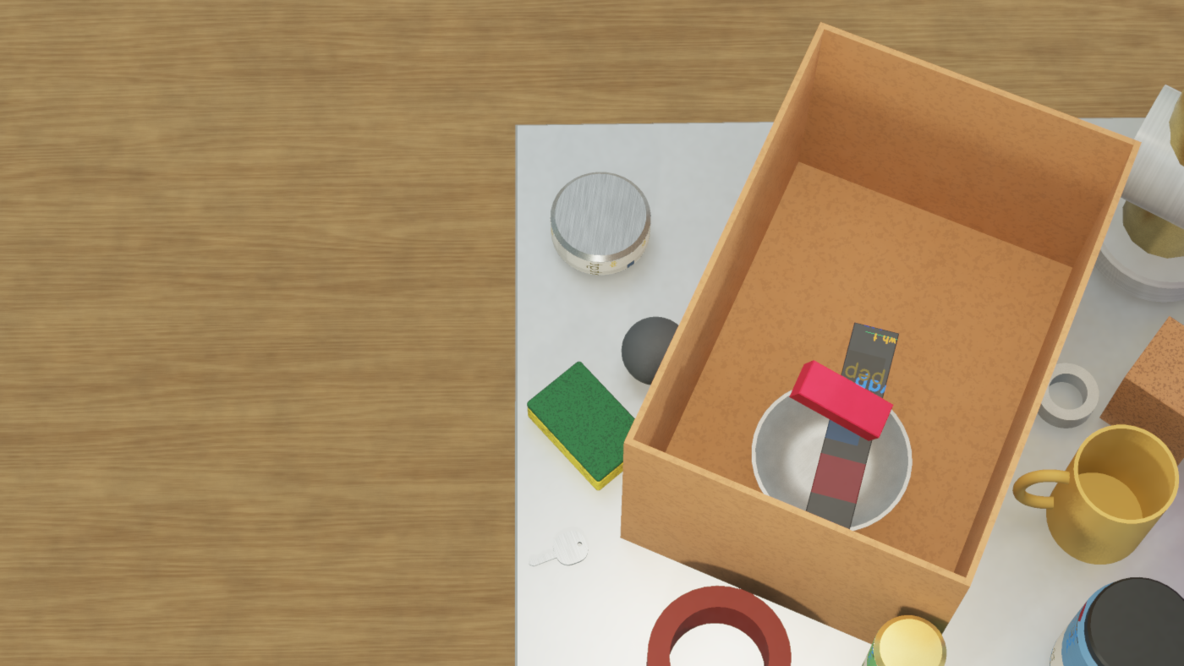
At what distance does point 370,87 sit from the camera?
8.683 feet

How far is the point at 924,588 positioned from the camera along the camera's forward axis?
147.3cm

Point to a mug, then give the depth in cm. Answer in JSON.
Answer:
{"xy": [1115, 485], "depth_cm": 168.8}

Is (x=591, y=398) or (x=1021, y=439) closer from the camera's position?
(x=1021, y=439)

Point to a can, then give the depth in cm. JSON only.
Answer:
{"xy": [600, 223], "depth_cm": 174.8}

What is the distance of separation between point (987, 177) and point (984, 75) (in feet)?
3.261

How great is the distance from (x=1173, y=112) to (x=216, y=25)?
1.435 metres

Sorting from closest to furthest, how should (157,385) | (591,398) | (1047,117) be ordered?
(1047,117) → (591,398) → (157,385)

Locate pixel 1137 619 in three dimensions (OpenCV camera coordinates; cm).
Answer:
(39.8, 20.9, 151.7)

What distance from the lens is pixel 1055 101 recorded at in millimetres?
2639

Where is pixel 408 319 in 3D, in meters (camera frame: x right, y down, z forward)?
(-0.223, -0.016, 2.518)

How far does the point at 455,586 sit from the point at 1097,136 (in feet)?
3.499

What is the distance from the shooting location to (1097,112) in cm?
263.2

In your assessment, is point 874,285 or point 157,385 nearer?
point 874,285

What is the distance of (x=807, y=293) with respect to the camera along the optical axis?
1.757 metres

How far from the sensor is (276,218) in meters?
2.573

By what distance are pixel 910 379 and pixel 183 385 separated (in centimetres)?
106.8

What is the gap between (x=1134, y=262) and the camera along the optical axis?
173.3 centimetres

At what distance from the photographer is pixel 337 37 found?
8.779 ft
